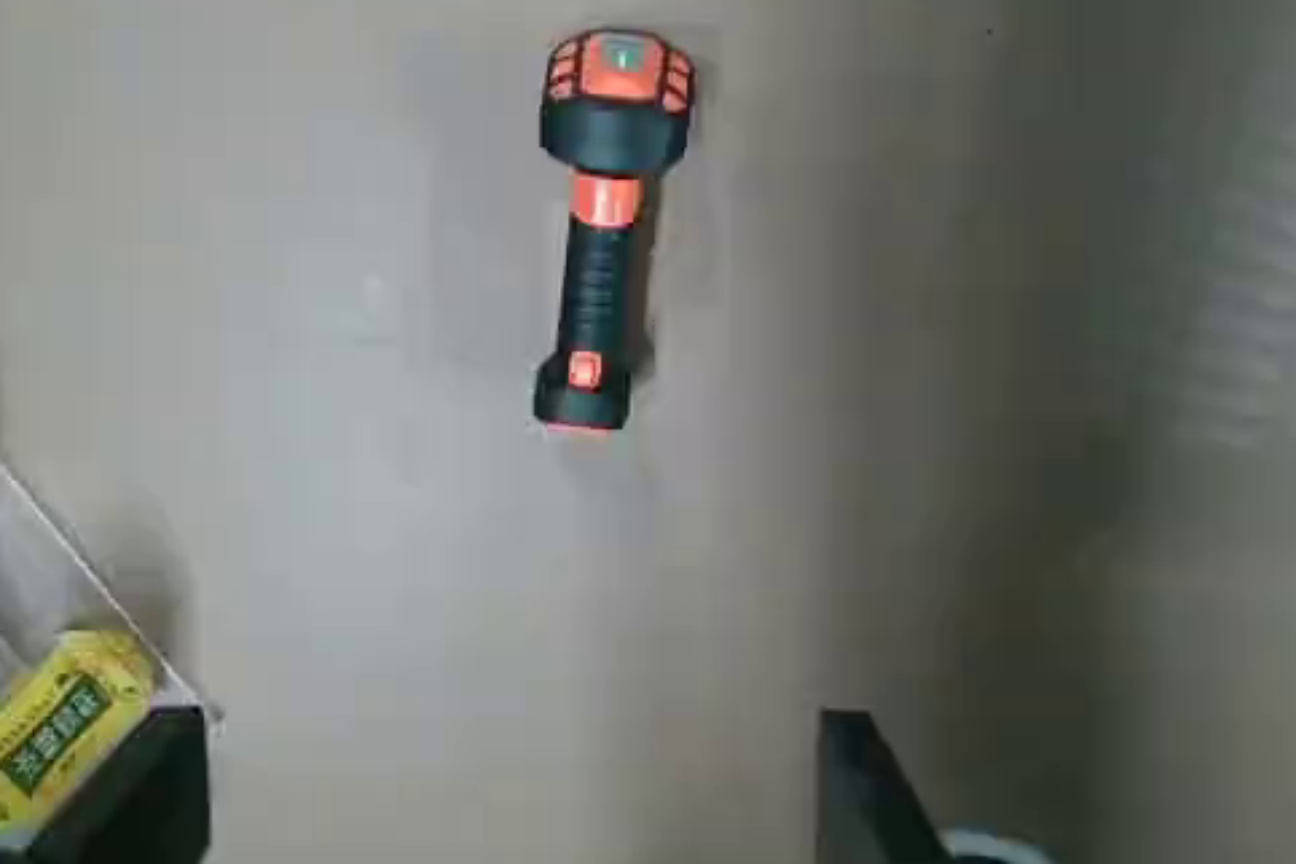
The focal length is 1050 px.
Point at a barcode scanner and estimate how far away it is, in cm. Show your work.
Pixel: (597, 242)
Endpoints: (594, 431), (623, 29)
Size in the image = √((623 - 594)² + (431 - 29)²) = 403 px
True size ≈ 19.3 cm
Depth = focal length × true size / size in the image = 1050 × 19.3 / 403 = 50.3 cm
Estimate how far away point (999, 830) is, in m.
0.631
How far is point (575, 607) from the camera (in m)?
0.605
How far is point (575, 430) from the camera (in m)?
0.582
